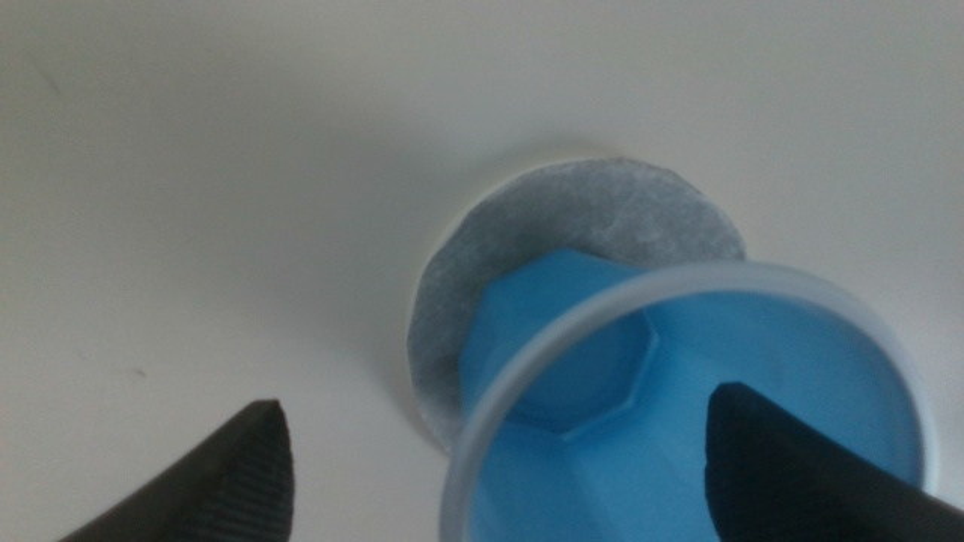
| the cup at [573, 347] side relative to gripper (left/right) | right |
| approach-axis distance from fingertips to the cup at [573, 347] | 49 millimeters |
